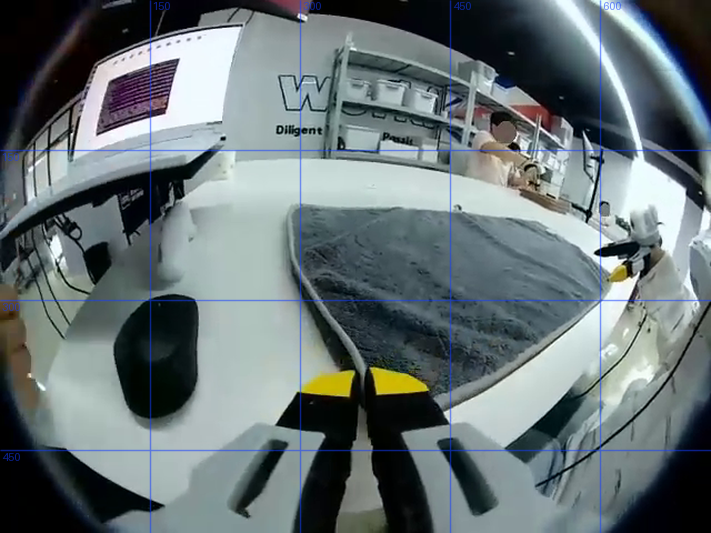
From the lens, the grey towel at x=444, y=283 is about twenty-three centimetres away.
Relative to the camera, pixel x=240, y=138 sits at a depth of two hundred eleven centimetres.
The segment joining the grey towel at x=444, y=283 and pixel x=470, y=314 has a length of five centimetres.
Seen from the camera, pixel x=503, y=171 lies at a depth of one hundred forty centimetres.
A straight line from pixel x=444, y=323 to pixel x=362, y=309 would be seven centimetres long.
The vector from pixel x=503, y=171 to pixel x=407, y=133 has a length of one hundred seventy-two centimetres.
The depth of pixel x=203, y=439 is eight centimetres.
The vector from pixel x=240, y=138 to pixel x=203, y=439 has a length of two hundred eighty-four centimetres.
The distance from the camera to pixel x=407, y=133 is two hundred sixty-nine centimetres.
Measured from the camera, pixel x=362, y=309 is eighteen centimetres away.
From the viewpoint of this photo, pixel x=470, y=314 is nineteen centimetres away.
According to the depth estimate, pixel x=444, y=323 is eighteen centimetres from the camera.
